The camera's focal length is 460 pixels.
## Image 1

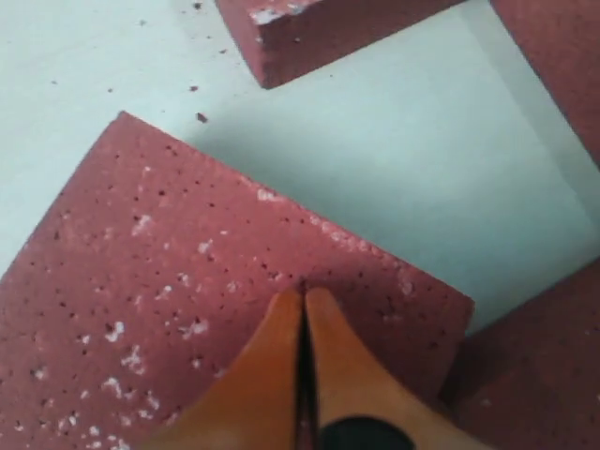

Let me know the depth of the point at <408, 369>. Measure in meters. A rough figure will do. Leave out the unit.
0.11
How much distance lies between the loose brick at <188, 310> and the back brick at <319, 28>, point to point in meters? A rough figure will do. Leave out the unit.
0.11
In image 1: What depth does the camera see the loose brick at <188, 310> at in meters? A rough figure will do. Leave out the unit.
0.12
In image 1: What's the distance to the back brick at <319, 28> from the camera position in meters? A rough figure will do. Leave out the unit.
0.16
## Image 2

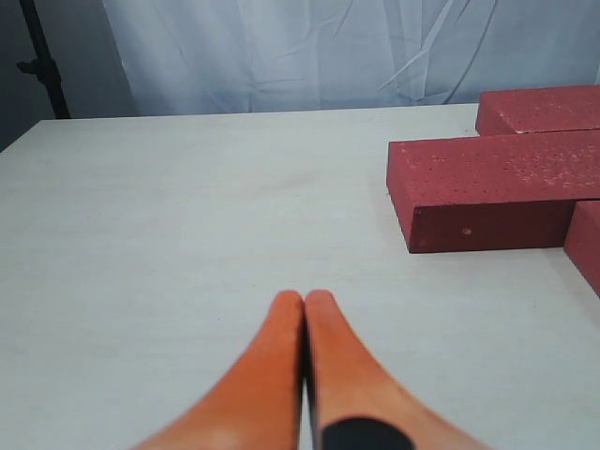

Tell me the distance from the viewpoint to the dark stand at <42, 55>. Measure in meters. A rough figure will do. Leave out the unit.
0.67
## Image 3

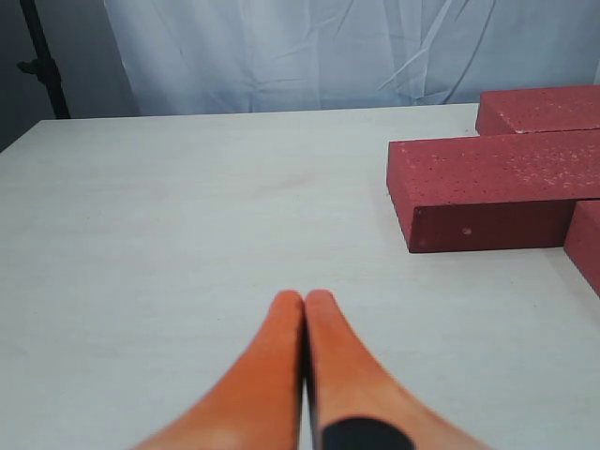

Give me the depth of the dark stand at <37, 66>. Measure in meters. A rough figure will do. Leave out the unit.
0.68
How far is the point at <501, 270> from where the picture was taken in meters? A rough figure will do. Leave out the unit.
0.38
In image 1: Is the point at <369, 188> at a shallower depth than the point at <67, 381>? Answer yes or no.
no
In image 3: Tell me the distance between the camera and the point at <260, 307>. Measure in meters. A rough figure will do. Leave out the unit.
0.36
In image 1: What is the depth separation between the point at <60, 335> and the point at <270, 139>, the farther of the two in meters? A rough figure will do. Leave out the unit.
0.07
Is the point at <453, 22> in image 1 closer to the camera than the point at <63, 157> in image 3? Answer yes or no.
yes
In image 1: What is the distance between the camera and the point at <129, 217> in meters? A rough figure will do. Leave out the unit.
0.12
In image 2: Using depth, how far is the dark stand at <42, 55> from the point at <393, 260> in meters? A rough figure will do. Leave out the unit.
0.59
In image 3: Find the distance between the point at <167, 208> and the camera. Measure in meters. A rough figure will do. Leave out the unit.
0.48
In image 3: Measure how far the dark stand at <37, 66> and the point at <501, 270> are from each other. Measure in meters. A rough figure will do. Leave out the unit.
0.67
